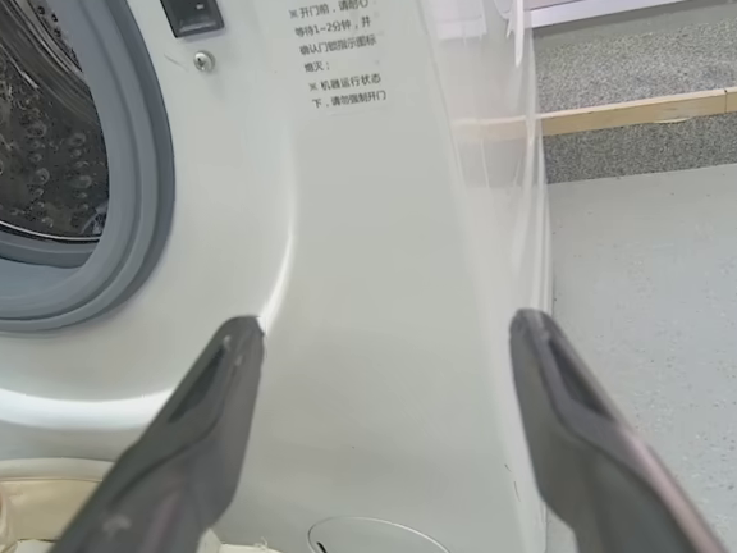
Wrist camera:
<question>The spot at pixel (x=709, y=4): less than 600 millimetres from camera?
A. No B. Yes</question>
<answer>A</answer>
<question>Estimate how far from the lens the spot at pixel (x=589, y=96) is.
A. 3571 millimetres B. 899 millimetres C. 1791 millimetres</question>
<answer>B</answer>
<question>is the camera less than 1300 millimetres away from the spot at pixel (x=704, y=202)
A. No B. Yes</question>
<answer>B</answer>
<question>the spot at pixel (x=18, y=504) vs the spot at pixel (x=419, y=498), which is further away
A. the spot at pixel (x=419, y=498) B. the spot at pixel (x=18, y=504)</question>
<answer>B</answer>
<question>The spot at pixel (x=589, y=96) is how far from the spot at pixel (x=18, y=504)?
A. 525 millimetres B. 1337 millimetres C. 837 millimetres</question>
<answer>C</answer>
